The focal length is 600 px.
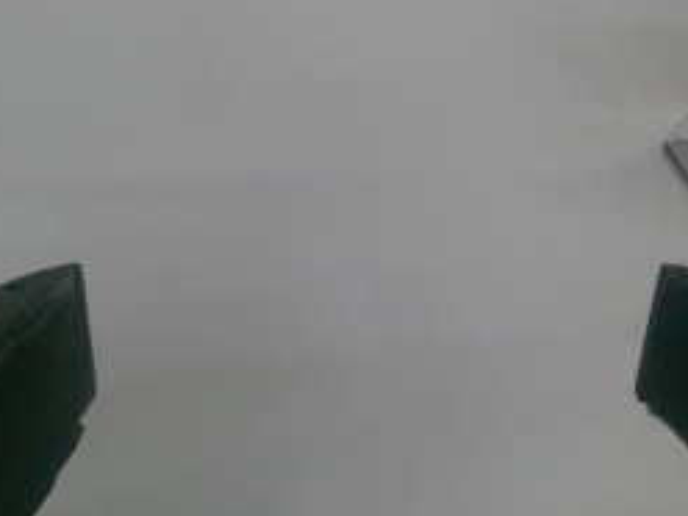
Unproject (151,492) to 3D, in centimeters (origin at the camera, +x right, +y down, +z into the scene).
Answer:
(-4.5, 5.5, 13.5)

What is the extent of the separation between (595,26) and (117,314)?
0.261 m

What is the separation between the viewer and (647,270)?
0.697ft

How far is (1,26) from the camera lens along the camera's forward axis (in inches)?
8.29

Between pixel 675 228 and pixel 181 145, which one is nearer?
pixel 181 145

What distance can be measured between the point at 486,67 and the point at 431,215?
0.299ft

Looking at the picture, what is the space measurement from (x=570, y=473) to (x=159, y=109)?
170 mm

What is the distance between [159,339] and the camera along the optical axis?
0.157 meters

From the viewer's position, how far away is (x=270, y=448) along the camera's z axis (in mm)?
148

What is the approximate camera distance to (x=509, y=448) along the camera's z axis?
16.3 centimetres

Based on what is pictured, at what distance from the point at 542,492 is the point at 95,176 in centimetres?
15.7

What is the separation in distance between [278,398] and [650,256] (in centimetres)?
14.3

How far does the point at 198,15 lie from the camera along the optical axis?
9.39 inches

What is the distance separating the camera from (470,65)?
0.259 metres

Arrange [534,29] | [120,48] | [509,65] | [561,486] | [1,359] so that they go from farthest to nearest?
1. [534,29]
2. [509,65]
3. [120,48]
4. [561,486]
5. [1,359]

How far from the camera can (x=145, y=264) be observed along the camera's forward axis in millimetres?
169

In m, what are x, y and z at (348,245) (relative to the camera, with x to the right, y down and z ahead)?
(0.001, -0.004, 0.189)

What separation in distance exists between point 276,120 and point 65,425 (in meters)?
0.152

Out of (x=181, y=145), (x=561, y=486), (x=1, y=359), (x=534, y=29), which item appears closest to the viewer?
(x=1, y=359)

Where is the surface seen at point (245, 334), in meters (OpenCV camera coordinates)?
(-0.027, 0.021, 0.164)

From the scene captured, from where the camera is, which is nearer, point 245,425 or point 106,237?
point 245,425

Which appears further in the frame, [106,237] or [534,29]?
[534,29]

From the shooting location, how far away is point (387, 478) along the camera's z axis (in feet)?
0.493
